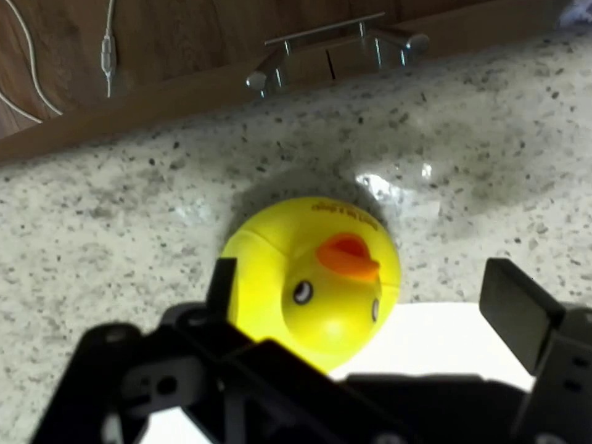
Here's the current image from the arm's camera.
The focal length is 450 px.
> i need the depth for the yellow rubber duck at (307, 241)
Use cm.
approx. 16.0 cm
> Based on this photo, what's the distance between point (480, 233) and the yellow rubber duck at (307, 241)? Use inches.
approx. 3.2 in
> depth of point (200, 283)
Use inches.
approx. 8.1 in
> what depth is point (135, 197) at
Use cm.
approx. 18.9 cm
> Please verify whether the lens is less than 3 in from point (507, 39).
no
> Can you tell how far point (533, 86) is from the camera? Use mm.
approx. 169 mm
